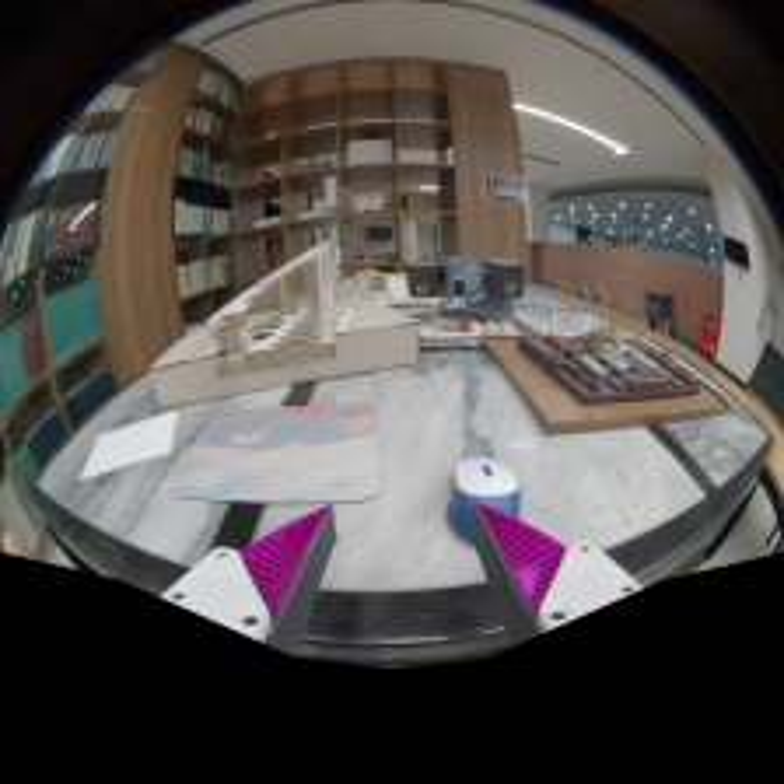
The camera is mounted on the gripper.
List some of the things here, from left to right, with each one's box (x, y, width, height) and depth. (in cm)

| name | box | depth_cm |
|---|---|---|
| white architectural model | [150, 242, 270, 164] | 52.2 |
| colorful mouse pad | [175, 402, 207, 102] | 35.6 |
| black computer monitor | [406, 262, 38, 36] | 82.0 |
| blue and white mouse | [448, 458, 74, 81] | 25.0 |
| black computer monitor | [486, 259, 39, 39] | 71.3 |
| brown architectural model | [518, 329, 182, 77] | 48.3 |

